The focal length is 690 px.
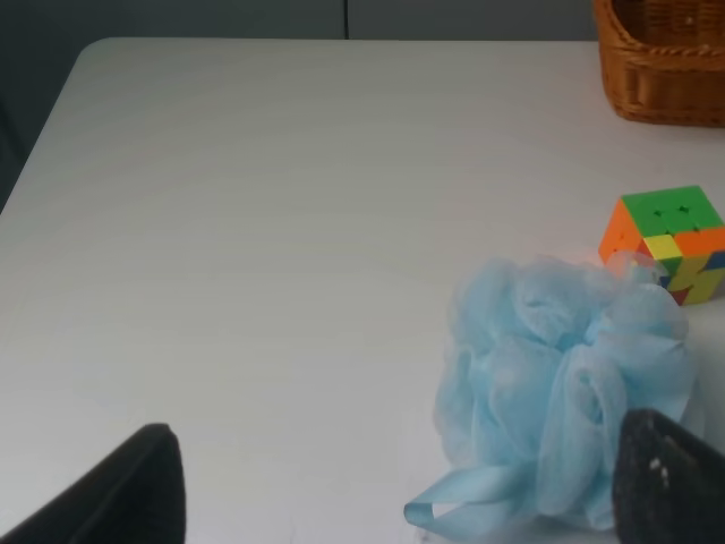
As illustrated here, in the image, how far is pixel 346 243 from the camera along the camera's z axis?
0.490 meters

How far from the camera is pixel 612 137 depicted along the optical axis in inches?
22.34

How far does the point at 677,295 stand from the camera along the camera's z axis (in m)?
0.449

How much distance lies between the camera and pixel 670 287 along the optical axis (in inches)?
17.36

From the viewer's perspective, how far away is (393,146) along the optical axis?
557mm

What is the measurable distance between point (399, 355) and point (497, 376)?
0.331 ft

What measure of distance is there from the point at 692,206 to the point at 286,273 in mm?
267

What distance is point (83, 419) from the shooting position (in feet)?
1.307

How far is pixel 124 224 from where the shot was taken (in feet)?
1.628

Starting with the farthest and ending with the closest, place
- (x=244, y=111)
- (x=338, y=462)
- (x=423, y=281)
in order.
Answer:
(x=244, y=111), (x=423, y=281), (x=338, y=462)

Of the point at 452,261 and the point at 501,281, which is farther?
the point at 452,261

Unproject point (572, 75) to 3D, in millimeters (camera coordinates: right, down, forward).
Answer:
(189, -172, 620)

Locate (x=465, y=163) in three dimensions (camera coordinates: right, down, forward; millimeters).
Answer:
(82, -83, 546)

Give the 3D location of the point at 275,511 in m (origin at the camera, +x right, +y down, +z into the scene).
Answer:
(-0.045, 0.128, 0.366)

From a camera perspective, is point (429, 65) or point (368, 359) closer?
point (368, 359)

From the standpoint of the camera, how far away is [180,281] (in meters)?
0.465

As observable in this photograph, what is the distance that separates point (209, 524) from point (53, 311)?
7.10 inches

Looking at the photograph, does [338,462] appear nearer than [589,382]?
No

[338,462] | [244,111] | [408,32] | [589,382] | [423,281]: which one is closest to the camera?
[589,382]

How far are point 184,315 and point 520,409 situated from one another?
228mm

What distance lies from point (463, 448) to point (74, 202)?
1.091ft

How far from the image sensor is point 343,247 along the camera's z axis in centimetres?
48.8

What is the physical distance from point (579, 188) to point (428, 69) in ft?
0.604
